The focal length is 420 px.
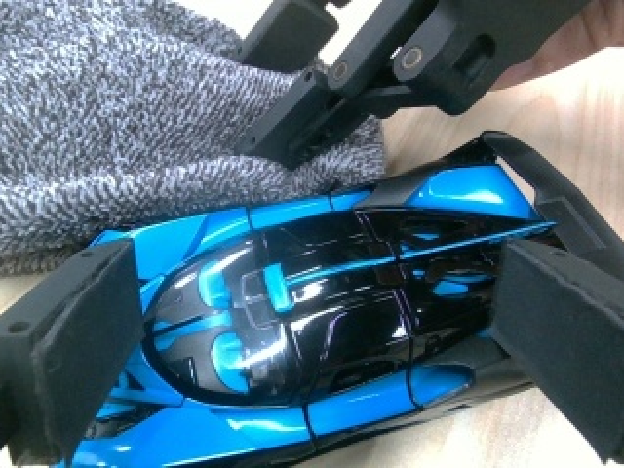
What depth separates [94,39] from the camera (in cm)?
11.7

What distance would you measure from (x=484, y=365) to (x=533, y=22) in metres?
0.077

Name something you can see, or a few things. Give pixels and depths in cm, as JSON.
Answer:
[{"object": "grey knitted cloth", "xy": [86, 125], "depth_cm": 11.3}]

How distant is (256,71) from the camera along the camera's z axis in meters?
0.140

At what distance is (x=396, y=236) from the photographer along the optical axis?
107mm

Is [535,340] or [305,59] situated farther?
[305,59]

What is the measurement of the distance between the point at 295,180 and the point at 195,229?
0.039m

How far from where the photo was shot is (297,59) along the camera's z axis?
0.492ft

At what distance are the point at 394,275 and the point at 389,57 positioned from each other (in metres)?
0.057

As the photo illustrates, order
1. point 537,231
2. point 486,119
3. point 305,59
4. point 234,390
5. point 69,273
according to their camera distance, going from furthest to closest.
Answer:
1. point 486,119
2. point 305,59
3. point 537,231
4. point 234,390
5. point 69,273

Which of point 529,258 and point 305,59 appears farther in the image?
point 305,59

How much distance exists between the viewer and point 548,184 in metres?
0.125

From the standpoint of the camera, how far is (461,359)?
3.92 inches

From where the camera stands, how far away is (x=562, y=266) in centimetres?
7.7

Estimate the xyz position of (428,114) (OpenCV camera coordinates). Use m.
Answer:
(0.049, -0.052, 0.187)

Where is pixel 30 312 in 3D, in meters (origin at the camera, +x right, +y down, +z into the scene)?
(-0.041, 0.011, 0.058)

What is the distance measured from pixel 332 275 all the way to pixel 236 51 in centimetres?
9.9

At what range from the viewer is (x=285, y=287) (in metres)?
0.094
